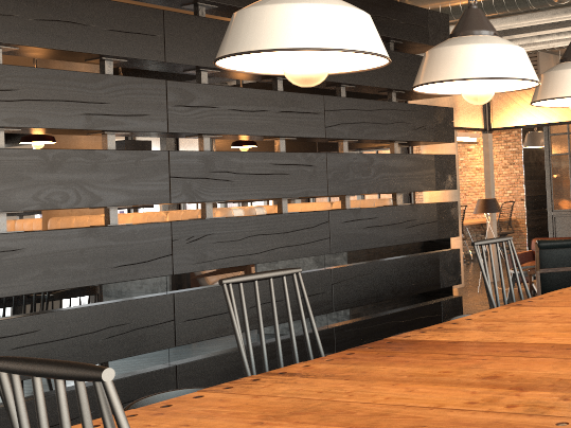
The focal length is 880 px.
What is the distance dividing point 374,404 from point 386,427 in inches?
8.9

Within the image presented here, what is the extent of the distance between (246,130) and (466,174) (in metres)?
13.1

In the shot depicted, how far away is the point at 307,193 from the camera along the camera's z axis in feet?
19.7

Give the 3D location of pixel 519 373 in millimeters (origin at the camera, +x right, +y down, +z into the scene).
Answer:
(582, 417, 2236)

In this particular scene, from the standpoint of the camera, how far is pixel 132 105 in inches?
201

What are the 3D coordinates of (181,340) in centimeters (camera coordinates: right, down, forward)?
(-51, 68, 530)

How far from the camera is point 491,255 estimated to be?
14.0 ft

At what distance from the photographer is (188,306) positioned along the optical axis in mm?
5334

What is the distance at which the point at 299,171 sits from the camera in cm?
594

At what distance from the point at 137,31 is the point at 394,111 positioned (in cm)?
215

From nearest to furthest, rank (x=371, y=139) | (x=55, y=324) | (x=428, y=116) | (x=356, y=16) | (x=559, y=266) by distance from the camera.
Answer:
1. (x=356, y=16)
2. (x=55, y=324)
3. (x=371, y=139)
4. (x=428, y=116)
5. (x=559, y=266)

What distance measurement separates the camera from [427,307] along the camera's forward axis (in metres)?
6.86

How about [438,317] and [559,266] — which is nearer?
[438,317]

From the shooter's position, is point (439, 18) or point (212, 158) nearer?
point (212, 158)

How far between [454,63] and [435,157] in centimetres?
476

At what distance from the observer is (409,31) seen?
6.79 m

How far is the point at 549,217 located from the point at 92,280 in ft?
29.7

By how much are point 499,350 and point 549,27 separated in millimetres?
5609

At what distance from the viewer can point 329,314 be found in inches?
244

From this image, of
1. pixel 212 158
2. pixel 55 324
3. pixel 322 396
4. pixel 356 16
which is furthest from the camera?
pixel 212 158

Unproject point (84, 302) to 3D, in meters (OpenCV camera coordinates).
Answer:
(-0.92, 0.43, 4.98)

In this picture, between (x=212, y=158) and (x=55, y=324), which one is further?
(x=212, y=158)

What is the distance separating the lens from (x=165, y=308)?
17.2ft
